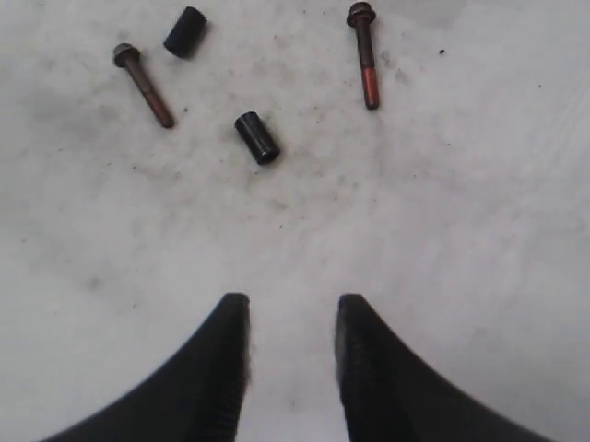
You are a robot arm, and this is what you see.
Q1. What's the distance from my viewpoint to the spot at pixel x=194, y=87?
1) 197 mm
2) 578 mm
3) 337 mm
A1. 3)

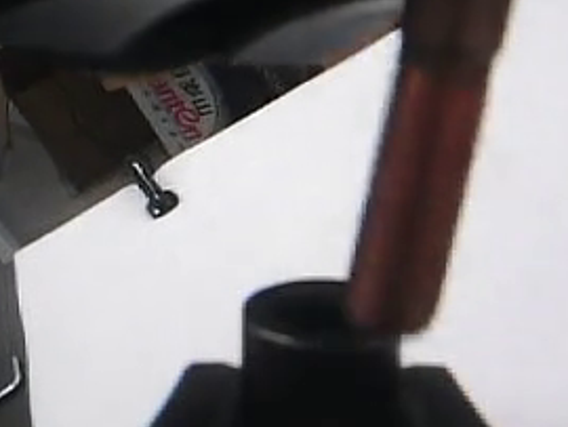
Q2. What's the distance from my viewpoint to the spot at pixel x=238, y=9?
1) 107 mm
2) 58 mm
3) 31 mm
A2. 1)

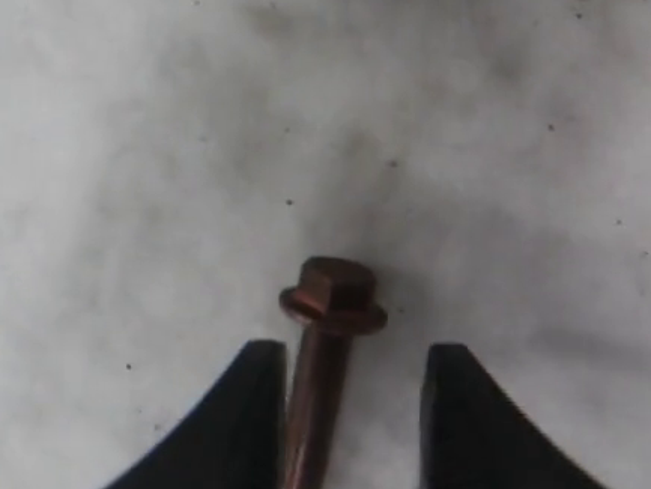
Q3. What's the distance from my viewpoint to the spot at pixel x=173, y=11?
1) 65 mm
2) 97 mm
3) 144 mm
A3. 3)

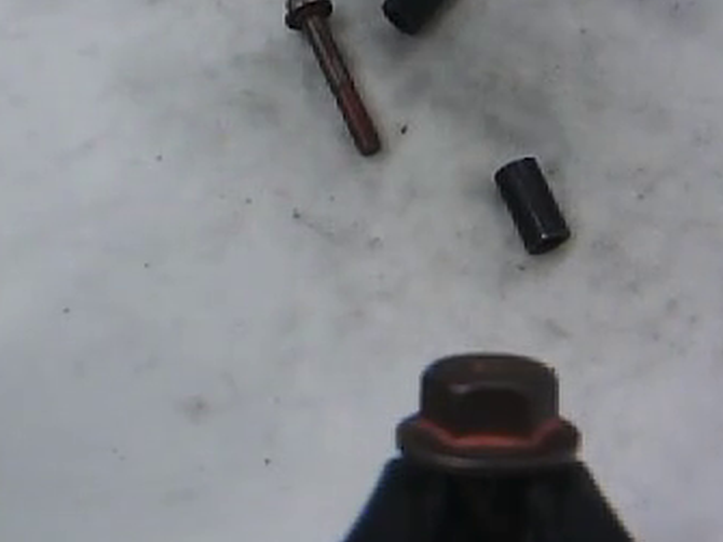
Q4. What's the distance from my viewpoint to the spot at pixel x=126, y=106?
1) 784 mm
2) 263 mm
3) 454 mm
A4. 3)

